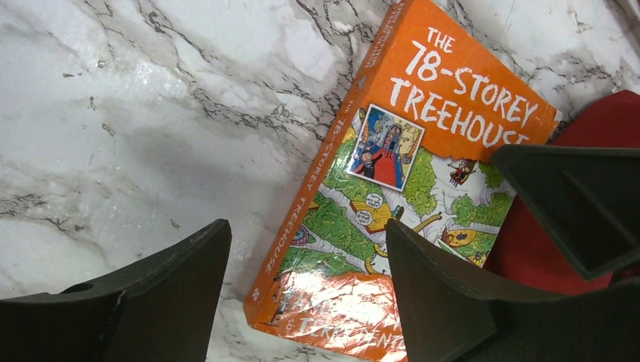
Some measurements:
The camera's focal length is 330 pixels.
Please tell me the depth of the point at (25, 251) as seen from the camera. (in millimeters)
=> 144 millimeters
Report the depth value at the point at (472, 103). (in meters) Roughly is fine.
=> 0.19 meters
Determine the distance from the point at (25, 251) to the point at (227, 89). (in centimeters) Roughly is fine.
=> 12 centimeters
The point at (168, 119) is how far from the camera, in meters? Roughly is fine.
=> 0.16 meters
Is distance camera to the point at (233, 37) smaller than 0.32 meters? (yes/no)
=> yes
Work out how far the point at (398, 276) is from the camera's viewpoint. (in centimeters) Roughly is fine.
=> 13 centimeters
